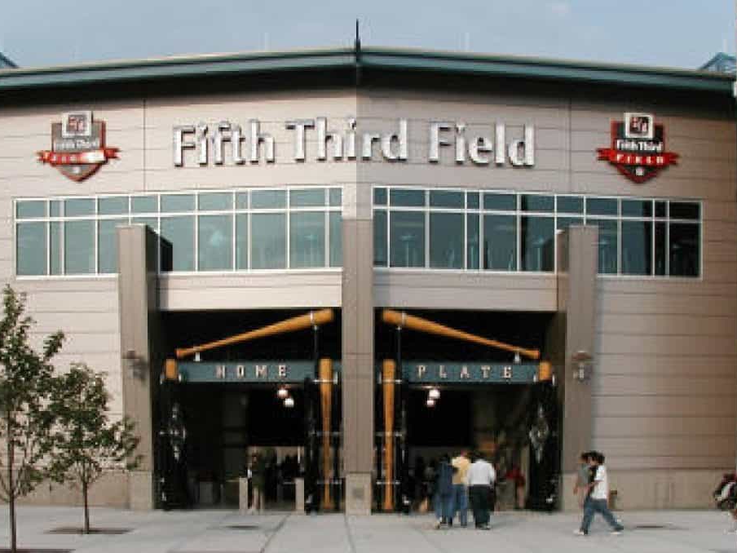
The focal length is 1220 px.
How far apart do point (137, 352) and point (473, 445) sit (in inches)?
524

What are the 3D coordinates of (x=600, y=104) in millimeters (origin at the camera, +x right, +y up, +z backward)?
(6386, 4725, -33566)

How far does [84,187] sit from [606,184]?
14400mm

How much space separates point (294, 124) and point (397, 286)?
5.13 meters

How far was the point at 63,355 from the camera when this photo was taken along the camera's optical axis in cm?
3370

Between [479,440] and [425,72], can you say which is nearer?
[425,72]

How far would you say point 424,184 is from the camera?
32360 mm

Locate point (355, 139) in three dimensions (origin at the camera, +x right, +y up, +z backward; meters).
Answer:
(-0.33, 3.62, -32.06)

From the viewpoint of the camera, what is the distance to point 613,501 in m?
32.7

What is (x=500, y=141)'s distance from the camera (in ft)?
107

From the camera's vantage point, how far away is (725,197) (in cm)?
3416

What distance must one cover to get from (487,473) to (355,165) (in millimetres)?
10299

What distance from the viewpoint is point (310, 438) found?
3141 centimetres

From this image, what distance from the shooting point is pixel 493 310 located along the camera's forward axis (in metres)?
32.6

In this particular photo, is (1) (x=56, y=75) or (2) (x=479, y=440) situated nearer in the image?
(1) (x=56, y=75)

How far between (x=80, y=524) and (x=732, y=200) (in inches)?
778

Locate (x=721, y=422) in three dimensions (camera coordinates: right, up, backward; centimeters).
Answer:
(980, -407, -3391)

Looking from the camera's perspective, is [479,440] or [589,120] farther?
[479,440]

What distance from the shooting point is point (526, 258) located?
32951mm

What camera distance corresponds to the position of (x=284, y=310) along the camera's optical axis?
33041 mm

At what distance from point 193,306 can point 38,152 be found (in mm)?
6376
